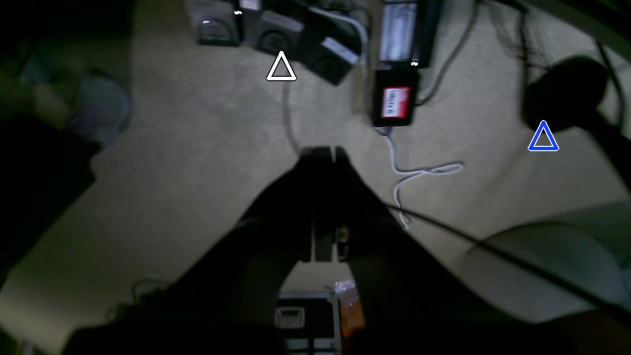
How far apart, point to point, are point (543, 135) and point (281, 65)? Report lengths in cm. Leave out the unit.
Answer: 41.4
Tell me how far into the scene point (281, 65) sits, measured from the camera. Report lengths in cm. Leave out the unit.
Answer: 34.9
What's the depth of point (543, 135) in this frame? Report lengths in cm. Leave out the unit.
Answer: 41.4
